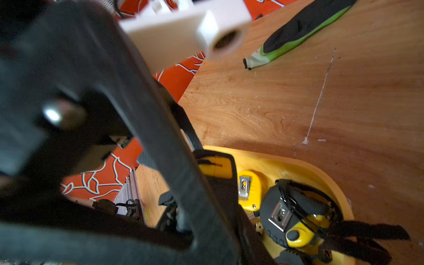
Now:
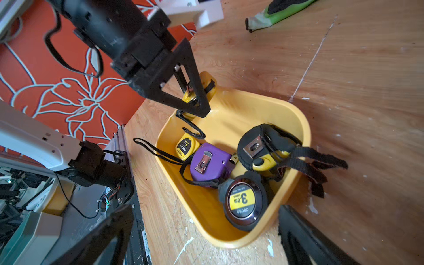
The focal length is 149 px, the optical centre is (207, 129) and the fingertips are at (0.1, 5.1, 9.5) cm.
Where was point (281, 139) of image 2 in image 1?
[307, 200]
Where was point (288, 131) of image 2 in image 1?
[309, 184]
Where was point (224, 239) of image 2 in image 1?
out of view
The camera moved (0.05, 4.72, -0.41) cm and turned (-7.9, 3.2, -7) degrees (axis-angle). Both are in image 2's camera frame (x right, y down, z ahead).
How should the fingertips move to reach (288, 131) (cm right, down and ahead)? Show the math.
Match in image 1: (309, 184)
Lens distortion: small
Without the rotation = (309, 184) rotated by (7.9, -3.2, 7) degrees = (288, 171)
Disparity in y = 171 − 131 = 40 px
Pixels from centre = 171 − 129 = 42 px
Depth = (focal length × move down − pixels from centre × move ahead) ÷ disparity = (149 × 4.72 − 42 × (-0.41)) ÷ 40 = (703.28 − (-17.22)) ÷ 40 = 720.5 ÷ 40 = 18.0 cm
Right of the camera = (x − centre x) × depth ÷ focal length = (288 − 207) × 18.0 ÷ 149 = 9.8 cm
Down from the camera = (y − centre y) × depth ÷ focal length = (131 − 129) × 18.0 ÷ 149 = 0.2 cm
Offset = (right, down, depth) − fingertips = (9.8, 0.2, 18.0) − (0.1, 5.1, 9.5) = (9.7, -4.9, 8.5) cm
Between the fingers? no
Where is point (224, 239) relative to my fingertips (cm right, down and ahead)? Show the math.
Match in image 1: out of view, so can't triangulate
Depth by eye ≈ 14.2 cm
Right of the camera ≈ 1.6 cm
Down from the camera ≈ 9.8 cm
Offset = (right, down, depth) − fingertips = (1.6, 9.8, 14.2) − (0.1, 5.1, 9.5) = (1.5, 4.7, 4.7) cm
Between the fingers? no
